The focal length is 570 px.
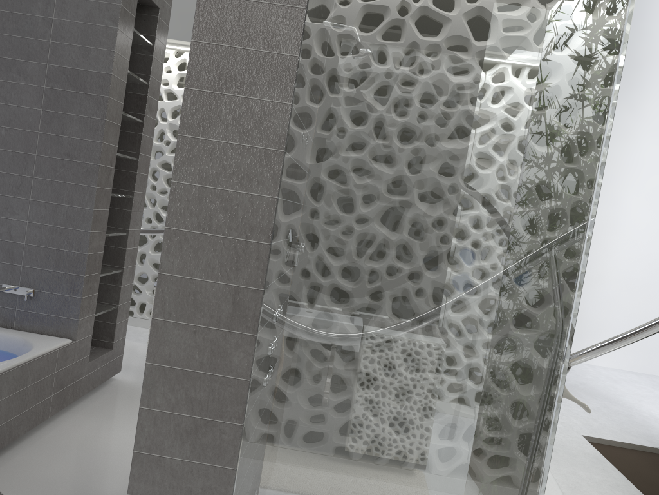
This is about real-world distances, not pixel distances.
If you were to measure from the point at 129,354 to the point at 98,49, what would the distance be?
8.48 ft

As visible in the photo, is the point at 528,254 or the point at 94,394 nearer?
the point at 528,254

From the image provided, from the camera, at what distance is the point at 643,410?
628 centimetres

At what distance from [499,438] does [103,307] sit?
303 cm

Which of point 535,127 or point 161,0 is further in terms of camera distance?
point 161,0

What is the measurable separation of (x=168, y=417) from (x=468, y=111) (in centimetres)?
123

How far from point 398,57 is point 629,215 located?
796 cm

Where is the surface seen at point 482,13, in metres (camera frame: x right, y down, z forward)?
(0.42, -0.64, 1.57)

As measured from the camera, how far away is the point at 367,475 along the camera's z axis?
5.42ft

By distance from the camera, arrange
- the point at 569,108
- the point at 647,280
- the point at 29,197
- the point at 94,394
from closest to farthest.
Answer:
the point at 569,108 < the point at 29,197 < the point at 94,394 < the point at 647,280

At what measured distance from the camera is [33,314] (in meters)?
3.43

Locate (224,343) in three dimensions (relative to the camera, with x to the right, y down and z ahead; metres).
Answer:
(-0.30, 0.28, 1.65)

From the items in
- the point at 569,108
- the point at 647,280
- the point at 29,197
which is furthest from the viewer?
the point at 647,280

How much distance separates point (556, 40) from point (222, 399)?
4.52ft

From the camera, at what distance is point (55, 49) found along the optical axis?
11.0 feet

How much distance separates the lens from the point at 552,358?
1.61m

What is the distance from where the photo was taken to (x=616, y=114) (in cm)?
828

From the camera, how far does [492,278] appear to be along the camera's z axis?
1609 mm

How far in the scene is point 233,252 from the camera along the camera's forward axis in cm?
164

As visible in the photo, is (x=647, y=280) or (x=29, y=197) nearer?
(x=29, y=197)

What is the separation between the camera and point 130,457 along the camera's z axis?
3033 mm

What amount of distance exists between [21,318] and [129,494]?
218 centimetres

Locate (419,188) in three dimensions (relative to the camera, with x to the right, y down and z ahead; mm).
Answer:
(253, -166, 1606)
